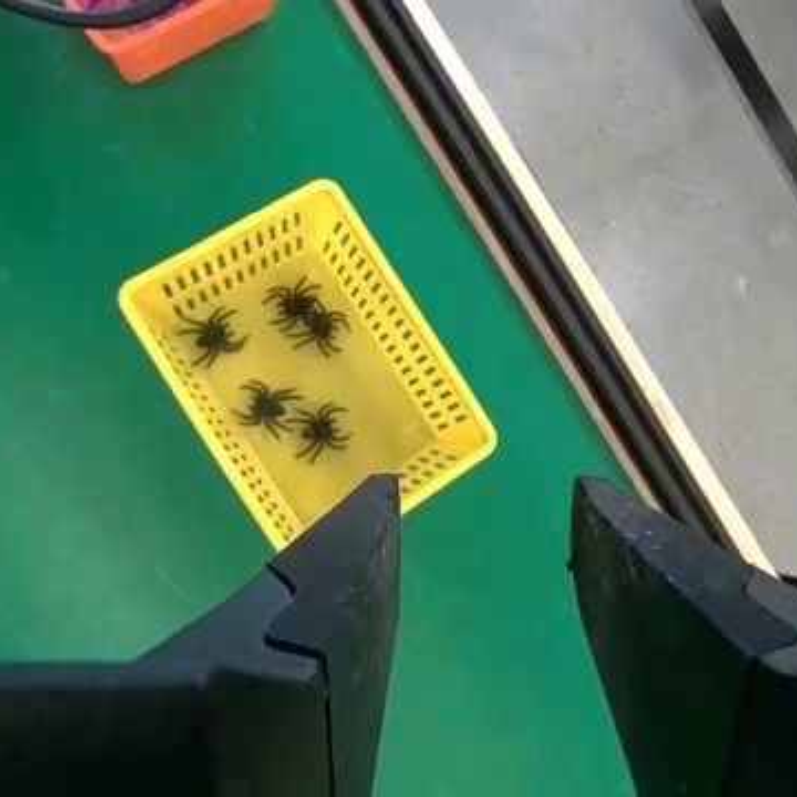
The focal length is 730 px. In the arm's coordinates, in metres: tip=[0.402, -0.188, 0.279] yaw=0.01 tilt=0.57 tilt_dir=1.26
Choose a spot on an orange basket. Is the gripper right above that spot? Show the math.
Orange basket: at (151, 45)
Going straight down, the gripper lands at: (350, 526)
Error right in the picture ≈ -0.104 m
Error up in the picture ≈ 0.224 m
Picture right, in the arm's axes = (cos(yaw), sin(yaw)) = (cos(0.01), sin(0.01)) = (1.000, 0.010)
Picture up, in the arm's axes = (-sin(yaw), cos(yaw)) = (-0.010, 1.000)
Move = error right · picture right + error up · picture up = -0.104 · (1.000, 0.010) + 0.224 · (-0.010, 1.000) = (-0.106, 0.223) m
Goal = tip + move = (0.402, -0.188) + (-0.106, 0.223) = (0.296, 0.035) m
Length of the move = √((-0.106)² + 0.223²) = 0.247 m
Lined up (within 0.02 m)? 0.247 ≥ 0.02, so no
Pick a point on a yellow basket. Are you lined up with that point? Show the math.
Yellow basket: at (417, 423)
Going straight down, the gripper lands at: (350, 526)
Error right in the picture ≈ 0.035 m
Error up in the picture ≈ 0.054 m
Picture right, in the arm's axes = (cos(yaw), sin(yaw)) = (cos(0.01), sin(0.01)) = (1.000, 0.010)
Picture up, in the arm's axes = (-sin(yaw), cos(yaw)) = (-0.010, 1.000)
Move = error right · picture right + error up · picture up = 0.035 · (1.000, 0.010) + 0.054 · (-0.010, 1.000) = (0.034, 0.054) m
Goal = tip + move = (0.402, -0.188) + (0.034, 0.054) = (0.436, -0.134) m
Length of the move = √(0.034² + 0.054²) = 0.064 m
Lined up (within 0.02 m)? 0.064 ≥ 0.02, so no
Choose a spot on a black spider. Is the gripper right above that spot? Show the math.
Black spider: at (209, 333)
Going straight down, the gripper lands at: (350, 526)
Error right in the picture ≈ -0.075 m
Error up in the picture ≈ 0.096 m
Picture right, in the arm's axes = (cos(yaw), sin(yaw)) = (cos(0.01), sin(0.01)) = (1.000, 0.010)
Picture up, in the arm's axes = (-sin(yaw), cos(yaw)) = (-0.010, 1.000)
Move = error right · picture right + error up · picture up = -0.075 · (1.000, 0.010) + 0.096 · (-0.010, 1.000) = (-0.076, 0.095) m
Goal = tip + move = (0.402, -0.188) + (-0.076, 0.095) = (0.326, -0.093) m
Length of the move = √((-0.076)² + 0.095²) = 0.122 m
Lined up (within 0.02 m)? 0.122 ≥ 0.02, so no
